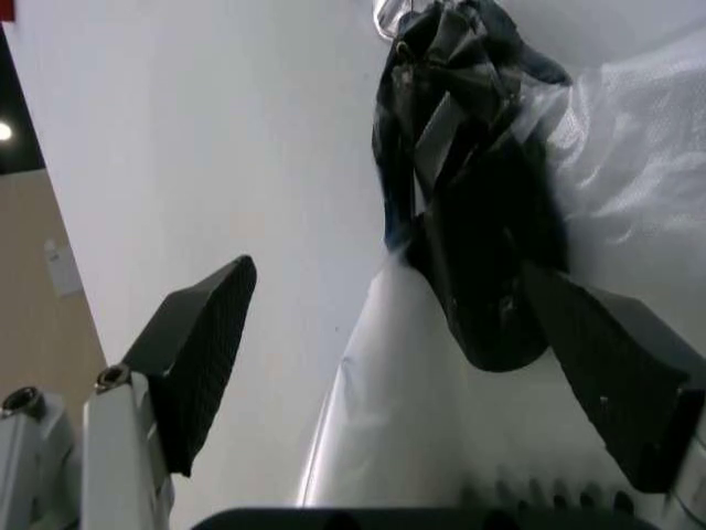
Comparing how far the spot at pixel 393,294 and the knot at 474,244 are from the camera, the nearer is the knot at 474,244.
